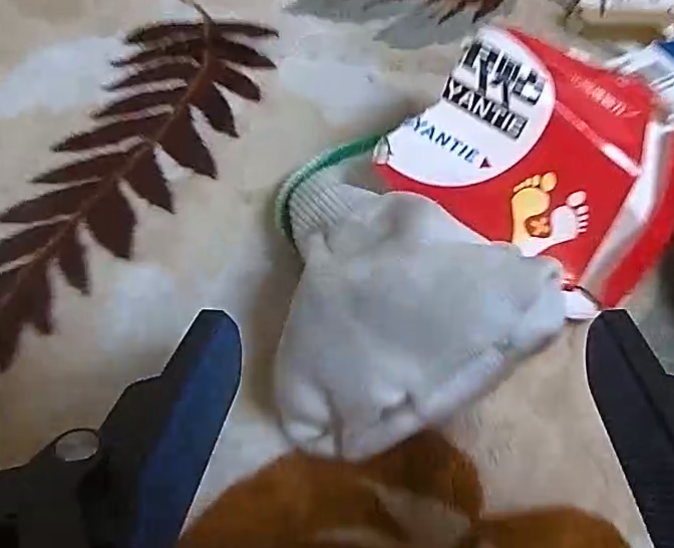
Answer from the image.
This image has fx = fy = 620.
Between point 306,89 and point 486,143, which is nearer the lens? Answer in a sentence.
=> It looks like point 486,143 is nearer.
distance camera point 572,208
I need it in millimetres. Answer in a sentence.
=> I'd estimate 161 millimeters.
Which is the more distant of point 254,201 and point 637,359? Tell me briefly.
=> point 254,201
